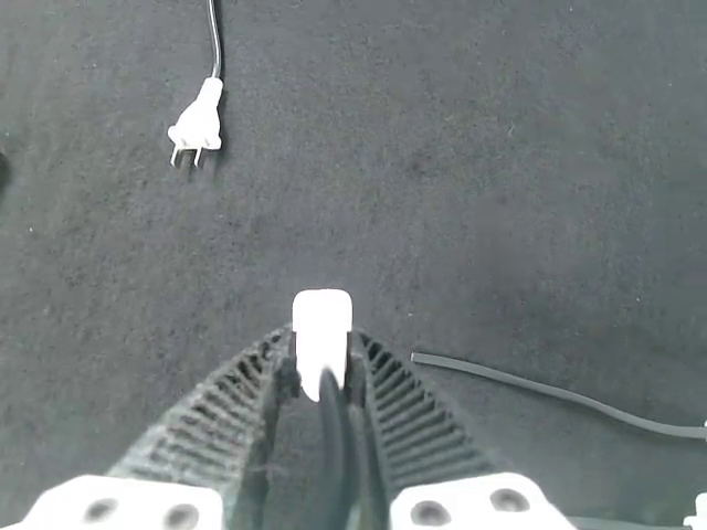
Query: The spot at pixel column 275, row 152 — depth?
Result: ~240 millimeters
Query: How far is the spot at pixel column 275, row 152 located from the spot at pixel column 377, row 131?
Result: ~50 millimeters
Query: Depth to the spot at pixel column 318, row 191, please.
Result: ~237 millimeters
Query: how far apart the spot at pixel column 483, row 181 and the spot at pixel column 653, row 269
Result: ~87 millimeters
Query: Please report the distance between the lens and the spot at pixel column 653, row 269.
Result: ~232 millimeters
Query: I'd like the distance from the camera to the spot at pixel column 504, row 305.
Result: ~228 millimeters
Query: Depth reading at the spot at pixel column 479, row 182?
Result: ~237 millimeters
